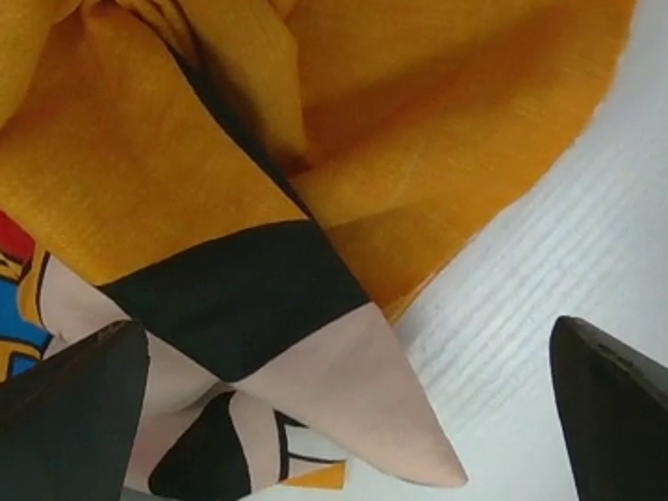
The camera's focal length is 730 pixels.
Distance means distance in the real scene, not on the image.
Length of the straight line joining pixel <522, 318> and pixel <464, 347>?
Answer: 1.0 inches
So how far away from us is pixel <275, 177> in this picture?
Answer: 8.4 inches
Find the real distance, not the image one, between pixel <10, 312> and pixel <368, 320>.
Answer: 5.8 inches
